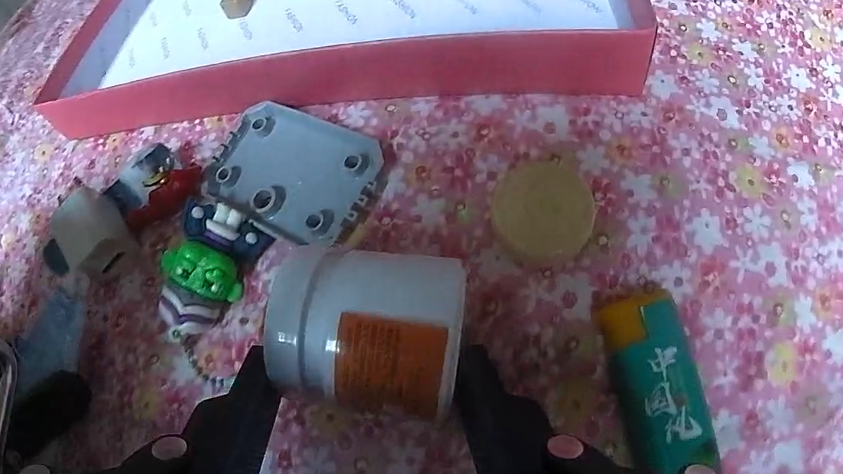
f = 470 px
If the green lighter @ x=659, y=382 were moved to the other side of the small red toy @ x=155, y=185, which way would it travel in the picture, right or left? Left
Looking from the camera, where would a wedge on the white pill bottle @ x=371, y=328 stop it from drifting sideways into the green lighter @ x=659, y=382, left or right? Right
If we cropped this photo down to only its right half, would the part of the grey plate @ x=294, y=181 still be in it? No
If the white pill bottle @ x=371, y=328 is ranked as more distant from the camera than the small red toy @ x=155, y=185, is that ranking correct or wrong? Wrong
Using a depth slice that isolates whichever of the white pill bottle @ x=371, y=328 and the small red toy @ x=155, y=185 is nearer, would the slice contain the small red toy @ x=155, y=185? No
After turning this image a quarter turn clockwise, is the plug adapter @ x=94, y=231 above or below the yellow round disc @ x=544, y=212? Above
